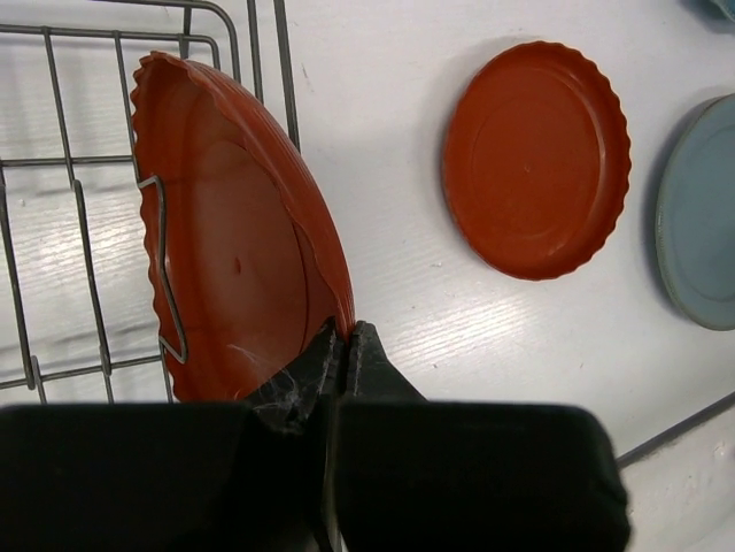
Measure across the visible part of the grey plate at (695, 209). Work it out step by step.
Real span ≈ 18.3 cm
Edges: (695, 121), (695, 321)
Span in pixels = 321 − 121 = 200 px
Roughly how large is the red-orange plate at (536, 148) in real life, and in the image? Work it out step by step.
Real span ≈ 17.2 cm
Edges: (536, 43), (536, 278)
Span in pixels = 278 − 43 = 235 px
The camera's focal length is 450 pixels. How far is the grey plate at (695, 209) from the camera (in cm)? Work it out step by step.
Distance = focal length × real span / span in pixels = 450 × 18.3 / 200 = 41.2 cm
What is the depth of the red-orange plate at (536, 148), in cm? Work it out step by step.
Distance = focal length × real span / span in pixels = 450 × 17.2 / 235 = 32.9 cm
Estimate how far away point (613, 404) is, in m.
0.420
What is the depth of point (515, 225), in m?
0.351
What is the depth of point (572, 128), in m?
0.358
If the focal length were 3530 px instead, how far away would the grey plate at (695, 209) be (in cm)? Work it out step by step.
Distance = focal length × real span / span in pixels = 3530 × 18.3 / 200 = 323.0 cm
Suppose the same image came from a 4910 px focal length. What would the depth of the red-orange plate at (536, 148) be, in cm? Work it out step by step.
Distance = focal length × real span / span in pixels = 4910 × 17.2 / 235 = 359.4 cm
